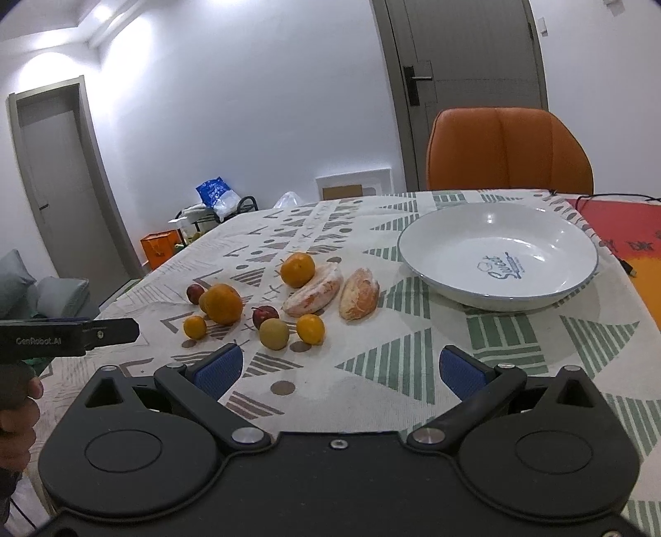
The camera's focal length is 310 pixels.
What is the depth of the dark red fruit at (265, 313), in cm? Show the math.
Real size: about 2.4 cm
Edges: (252, 320), (275, 309)
Apparent size = sqrt((275 - 252)^2 + (320 - 309)^2) = 25 px
Distance = focal length * real size / apparent size = 310 * 2.4 / 25 = 29.8 cm
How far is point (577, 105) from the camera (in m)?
0.914
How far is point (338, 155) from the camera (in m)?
1.725
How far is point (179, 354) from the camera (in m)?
0.270
